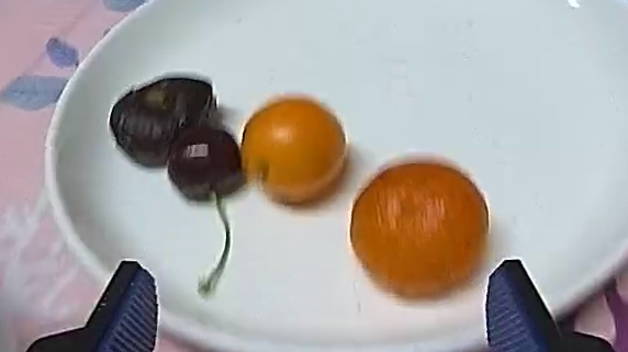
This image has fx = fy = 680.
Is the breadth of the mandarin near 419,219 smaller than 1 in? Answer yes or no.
No
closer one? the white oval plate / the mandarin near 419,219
The mandarin is the nearer one.
